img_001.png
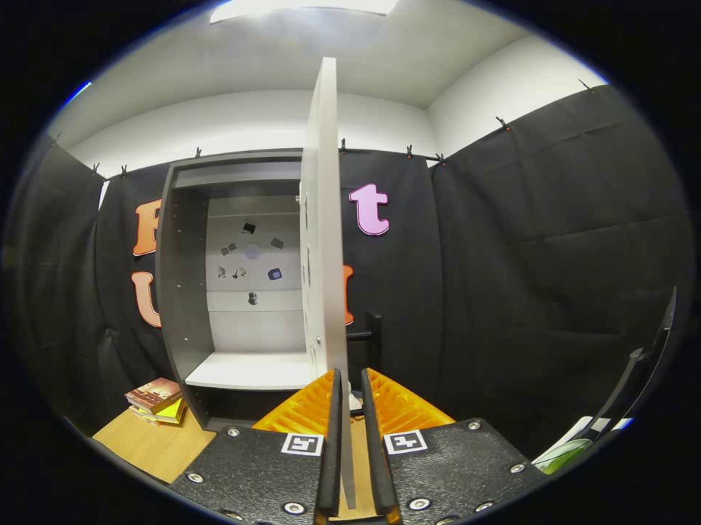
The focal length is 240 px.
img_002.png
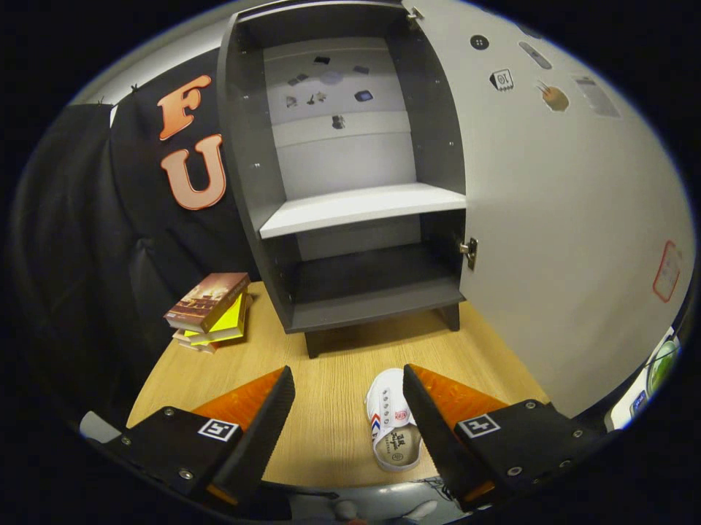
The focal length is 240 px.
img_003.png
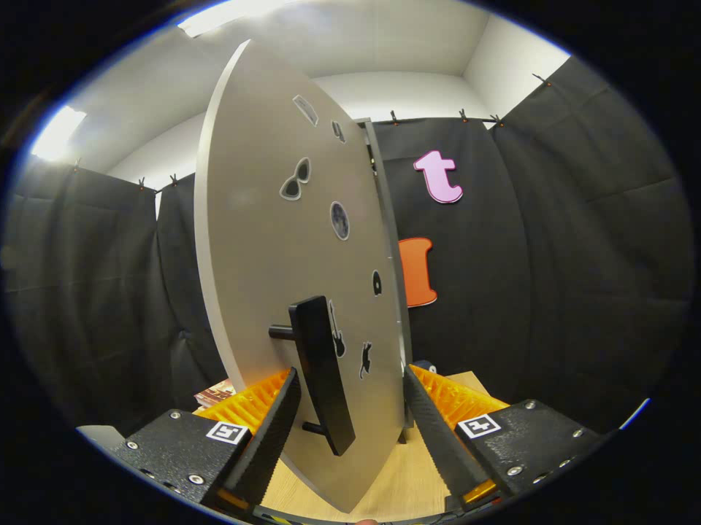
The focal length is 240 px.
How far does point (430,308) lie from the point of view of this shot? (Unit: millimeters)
768 mm
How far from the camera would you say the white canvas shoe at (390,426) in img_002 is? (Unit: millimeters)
240 mm
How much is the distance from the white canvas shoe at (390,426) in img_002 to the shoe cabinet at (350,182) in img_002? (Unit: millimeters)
548 mm
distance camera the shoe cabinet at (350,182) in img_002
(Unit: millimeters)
530 mm
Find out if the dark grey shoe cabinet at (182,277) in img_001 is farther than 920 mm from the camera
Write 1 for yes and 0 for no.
0
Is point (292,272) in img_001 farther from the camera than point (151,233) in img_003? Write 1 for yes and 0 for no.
0
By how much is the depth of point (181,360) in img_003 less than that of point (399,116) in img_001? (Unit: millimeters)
392 mm
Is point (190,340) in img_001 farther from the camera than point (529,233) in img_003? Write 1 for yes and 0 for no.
0
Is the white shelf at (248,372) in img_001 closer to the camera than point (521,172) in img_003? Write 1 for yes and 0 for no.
1
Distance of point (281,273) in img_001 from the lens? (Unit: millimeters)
716 mm
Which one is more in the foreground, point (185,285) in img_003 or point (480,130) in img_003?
point (480,130) in img_003
